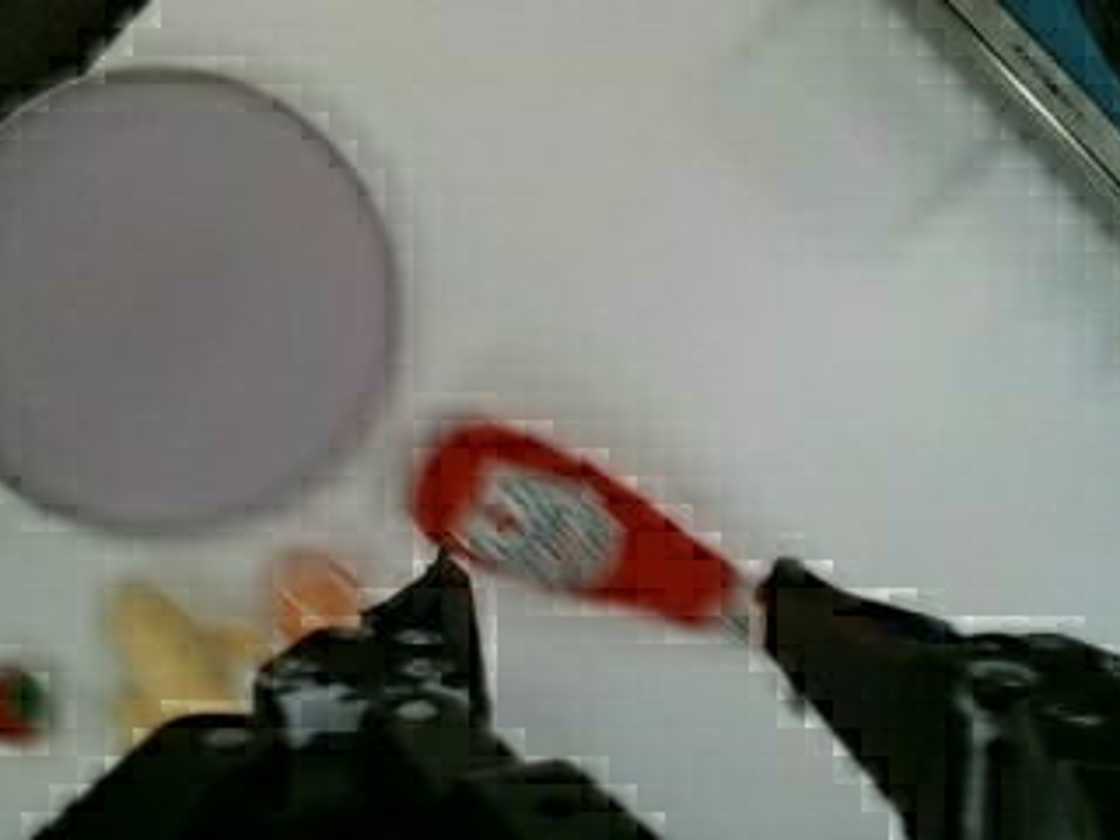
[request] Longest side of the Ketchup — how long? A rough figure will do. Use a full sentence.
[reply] The real-world length of the Ketchup comes to approximately 181mm.
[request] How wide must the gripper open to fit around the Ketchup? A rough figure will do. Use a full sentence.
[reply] The Ketchup is approximately 63mm in width.
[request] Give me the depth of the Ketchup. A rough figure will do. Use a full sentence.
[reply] Measured from the camera, the Ketchup is 534mm away.
